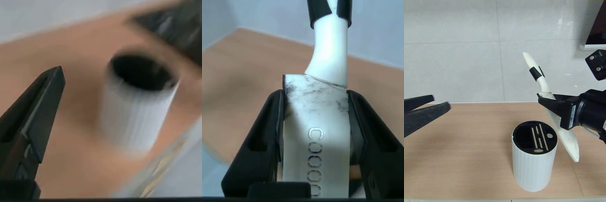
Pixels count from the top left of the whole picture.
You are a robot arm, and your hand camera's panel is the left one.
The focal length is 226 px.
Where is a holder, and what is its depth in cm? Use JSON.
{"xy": [134, 114], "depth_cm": 41.5}
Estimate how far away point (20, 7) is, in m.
0.725
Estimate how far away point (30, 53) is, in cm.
73.5
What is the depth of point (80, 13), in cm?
92.2
